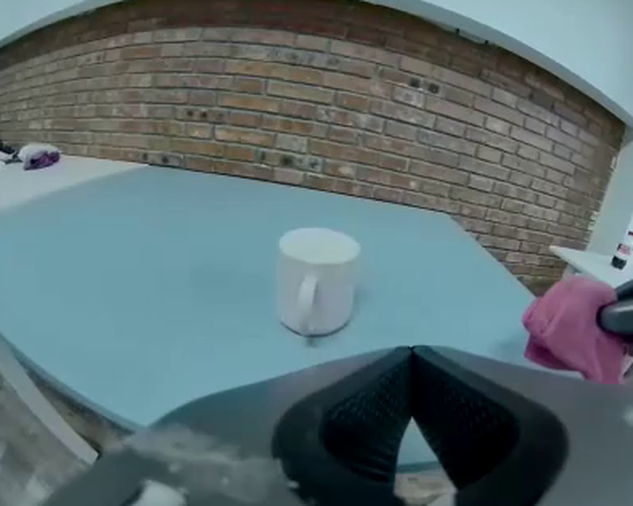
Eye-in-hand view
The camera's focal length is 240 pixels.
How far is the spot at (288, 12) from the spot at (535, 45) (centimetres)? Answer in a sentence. The actual distance between the spot at (288, 12) and the spot at (535, 45) is close to 83.3 cm.
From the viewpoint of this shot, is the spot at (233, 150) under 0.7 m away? no
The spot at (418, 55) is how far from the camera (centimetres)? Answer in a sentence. The spot at (418, 55) is at a depth of 59.7 cm.
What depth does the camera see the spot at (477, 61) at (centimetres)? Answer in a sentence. Seen from the camera, the spot at (477, 61) lies at a depth of 55.3 cm.
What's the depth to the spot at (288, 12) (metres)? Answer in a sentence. From where the picture was taken, the spot at (288, 12) is about 0.616 m away.
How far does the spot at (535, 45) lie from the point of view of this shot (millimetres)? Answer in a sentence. Seen from the camera, the spot at (535, 45) lies at a depth of 384 mm.
